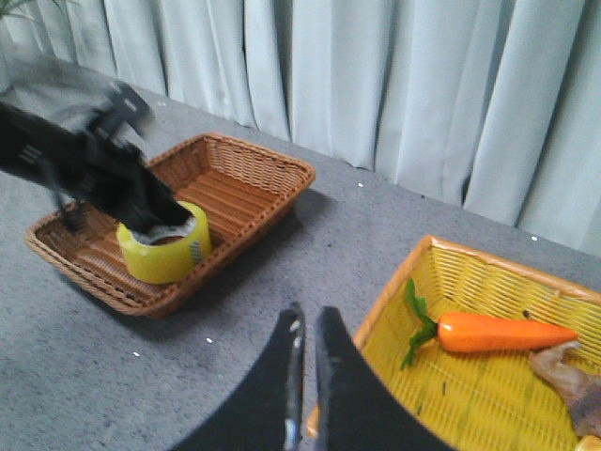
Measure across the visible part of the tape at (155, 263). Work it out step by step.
Physical size ≈ 10.4 cm
Opposite edges: (125, 261), (208, 230)
Size in the image = √((208 − 125)² + (261 − 230)²) = 89 px
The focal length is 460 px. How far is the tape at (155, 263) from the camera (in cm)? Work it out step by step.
Distance = focal length × physical size / size in the image = 460 × 10.4 / 89 = 53.8 cm
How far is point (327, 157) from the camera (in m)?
0.824
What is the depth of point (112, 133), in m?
0.417
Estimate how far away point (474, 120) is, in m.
0.612
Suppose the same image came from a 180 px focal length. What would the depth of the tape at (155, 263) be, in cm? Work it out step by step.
Distance = focal length × physical size / size in the image = 180 × 10.4 / 89 = 21.0 cm
